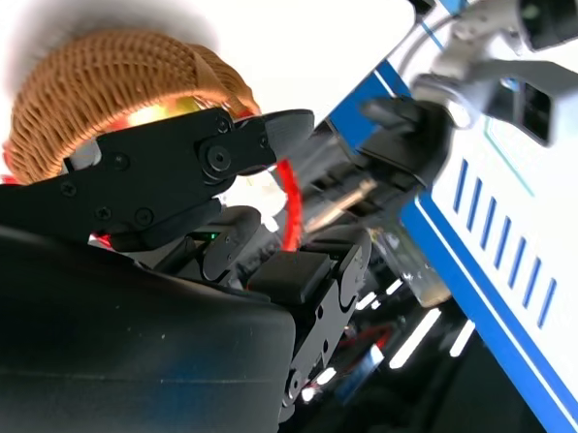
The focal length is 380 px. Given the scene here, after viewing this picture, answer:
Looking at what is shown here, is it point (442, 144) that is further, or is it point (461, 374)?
point (461, 374)

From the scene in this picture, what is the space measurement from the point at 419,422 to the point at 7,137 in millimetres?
4079

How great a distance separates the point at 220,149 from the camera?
3.37 inches

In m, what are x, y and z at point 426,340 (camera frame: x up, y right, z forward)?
(-1.310, 1.447, 3.984)

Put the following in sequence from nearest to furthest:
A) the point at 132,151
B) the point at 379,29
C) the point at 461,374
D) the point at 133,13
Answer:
1. the point at 132,151
2. the point at 133,13
3. the point at 379,29
4. the point at 461,374

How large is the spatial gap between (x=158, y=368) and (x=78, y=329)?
1.4 centimetres

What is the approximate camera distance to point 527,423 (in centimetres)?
291.3

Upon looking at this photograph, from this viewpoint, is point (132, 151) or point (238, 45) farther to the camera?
point (238, 45)

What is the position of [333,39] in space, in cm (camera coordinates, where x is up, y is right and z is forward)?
(24.9, 6.2, 53.5)

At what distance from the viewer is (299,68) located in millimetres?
551

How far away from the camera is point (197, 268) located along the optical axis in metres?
0.122

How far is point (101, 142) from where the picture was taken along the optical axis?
7.1 cm

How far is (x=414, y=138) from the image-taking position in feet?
1.181

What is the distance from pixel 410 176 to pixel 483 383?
12.077 feet

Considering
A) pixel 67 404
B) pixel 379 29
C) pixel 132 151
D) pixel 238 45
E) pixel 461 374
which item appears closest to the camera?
pixel 67 404

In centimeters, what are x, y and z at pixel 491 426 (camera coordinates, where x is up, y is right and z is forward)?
(-174.5, 167.5, 309.1)

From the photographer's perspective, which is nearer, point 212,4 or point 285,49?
point 212,4

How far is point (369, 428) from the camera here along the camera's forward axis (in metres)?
3.865

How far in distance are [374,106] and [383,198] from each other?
81 mm

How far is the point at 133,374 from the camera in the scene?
5.8 cm

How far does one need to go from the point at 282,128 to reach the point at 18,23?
0.254 metres

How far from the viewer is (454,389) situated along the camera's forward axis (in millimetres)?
3448

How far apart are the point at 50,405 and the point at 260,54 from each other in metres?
0.464
